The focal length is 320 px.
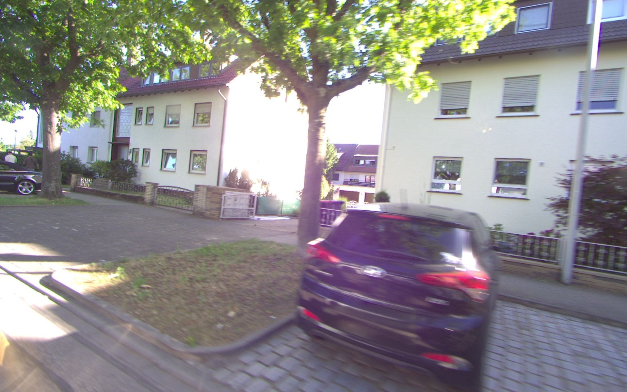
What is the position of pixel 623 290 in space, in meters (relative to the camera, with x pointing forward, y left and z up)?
(6.04, -5.79, -1.55)

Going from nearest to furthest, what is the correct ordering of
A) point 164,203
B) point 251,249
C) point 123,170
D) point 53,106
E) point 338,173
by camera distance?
point 251,249
point 53,106
point 164,203
point 123,170
point 338,173

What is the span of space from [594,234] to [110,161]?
28526 mm

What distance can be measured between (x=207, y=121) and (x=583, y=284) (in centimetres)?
2101

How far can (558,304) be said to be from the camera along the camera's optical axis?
507cm

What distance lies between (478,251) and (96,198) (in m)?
16.9

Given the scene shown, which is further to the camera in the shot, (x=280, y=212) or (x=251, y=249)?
(x=280, y=212)

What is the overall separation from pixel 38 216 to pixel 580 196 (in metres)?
13.4

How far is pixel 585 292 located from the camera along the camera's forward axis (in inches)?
233

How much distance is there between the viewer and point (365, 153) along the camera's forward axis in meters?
61.0

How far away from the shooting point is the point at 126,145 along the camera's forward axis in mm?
24138

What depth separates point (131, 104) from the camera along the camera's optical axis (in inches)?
924

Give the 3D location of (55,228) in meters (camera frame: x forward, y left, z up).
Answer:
(7.64, 6.14, -0.55)

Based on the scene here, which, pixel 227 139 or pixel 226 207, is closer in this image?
pixel 226 207

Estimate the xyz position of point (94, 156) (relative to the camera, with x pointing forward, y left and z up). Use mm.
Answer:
(26166, 17898, 3763)

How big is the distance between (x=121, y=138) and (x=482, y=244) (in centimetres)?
2724

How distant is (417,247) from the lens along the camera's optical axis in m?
2.65

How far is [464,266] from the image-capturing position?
2440 mm

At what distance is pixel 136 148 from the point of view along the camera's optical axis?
22993mm

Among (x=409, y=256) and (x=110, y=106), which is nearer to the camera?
(x=409, y=256)

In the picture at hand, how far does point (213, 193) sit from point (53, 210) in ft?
16.2

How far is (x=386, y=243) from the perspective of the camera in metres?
2.75

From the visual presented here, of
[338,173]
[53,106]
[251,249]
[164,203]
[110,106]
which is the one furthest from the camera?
[338,173]
